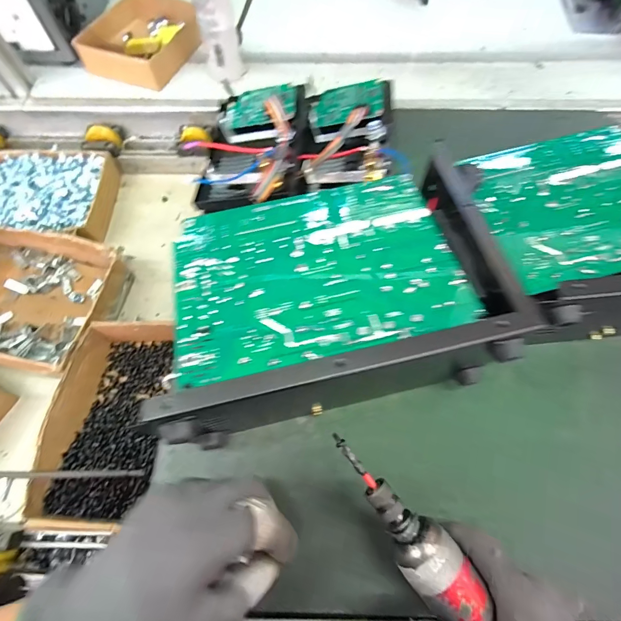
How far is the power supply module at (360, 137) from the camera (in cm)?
43.9
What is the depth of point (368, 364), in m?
0.256
